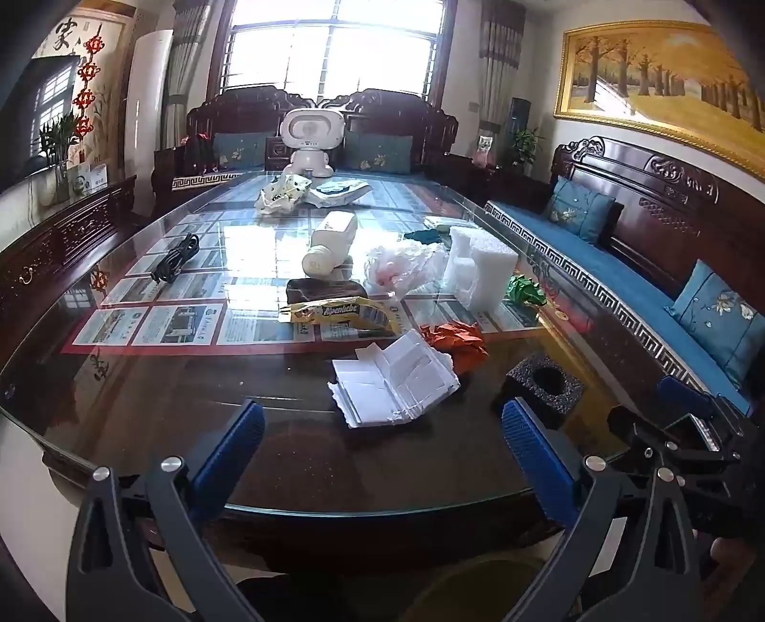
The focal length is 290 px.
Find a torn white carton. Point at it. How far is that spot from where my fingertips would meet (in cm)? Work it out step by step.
Where the fingertips would meet: at (383, 396), depth ≈ 13.1 cm
Torn white carton: at (395, 378), depth ≈ 22.7 cm
Forward = object depth - fingertip depth = 22.7 - 13.1 = 9.6 cm
Right of the fingertips ≈ 0.9 cm
Down from the fingertips ≈ 1.1 cm
Distance = sqrt(forward^2 + right^2 + down^2) = sqrt(9.6^2 + 0.9^2 + 1.1^2) = 9.7 cm
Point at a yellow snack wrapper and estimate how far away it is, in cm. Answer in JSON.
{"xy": [342, 314], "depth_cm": 26.7}
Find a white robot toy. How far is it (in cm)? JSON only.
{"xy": [310, 144], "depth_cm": 98.9}
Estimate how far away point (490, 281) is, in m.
0.329
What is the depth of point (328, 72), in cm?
176.3
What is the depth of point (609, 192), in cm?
122.8
